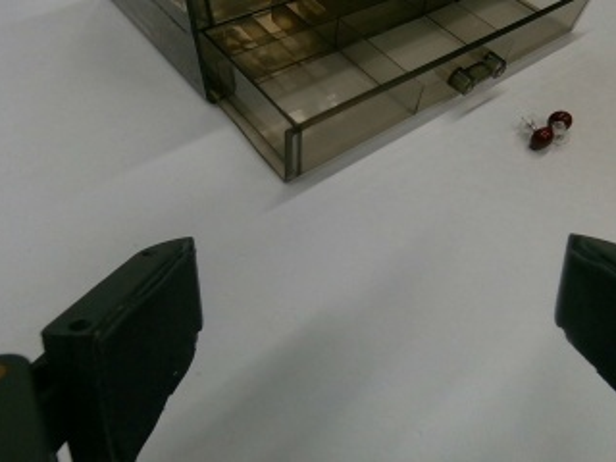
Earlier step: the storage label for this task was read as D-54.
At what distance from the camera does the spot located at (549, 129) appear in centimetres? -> 19.4
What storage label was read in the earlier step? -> The storage label was read as D-54.
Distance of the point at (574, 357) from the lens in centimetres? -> 14.1
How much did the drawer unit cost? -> The photo can't show what the drawer unit cost.
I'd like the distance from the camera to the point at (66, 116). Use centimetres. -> 20.6
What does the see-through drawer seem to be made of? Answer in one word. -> Plastic
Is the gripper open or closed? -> It is open.
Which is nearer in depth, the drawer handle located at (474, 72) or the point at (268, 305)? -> point at (268, 305)
